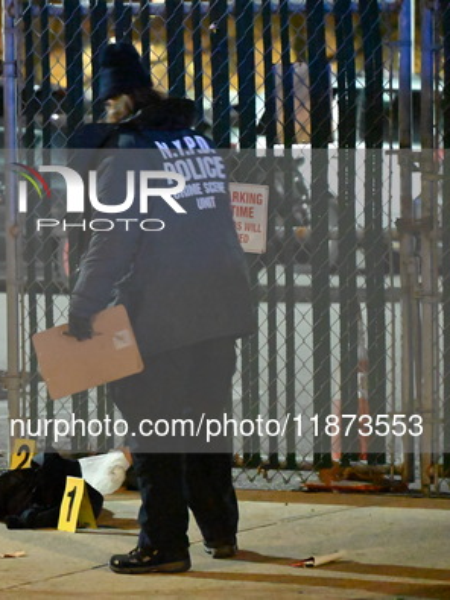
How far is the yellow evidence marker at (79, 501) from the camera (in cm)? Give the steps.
Edges: (76, 477), (76, 532)
Actual size parallel to the image plane ≈ 25.8 cm
Size in pixels = 532 − 477 = 55 px
Focal length ≈ 2860 px
Distance = focal length × actual size ÷ size in pixels = 2860 × 25.8 ÷ 55 = 1341.6 cm
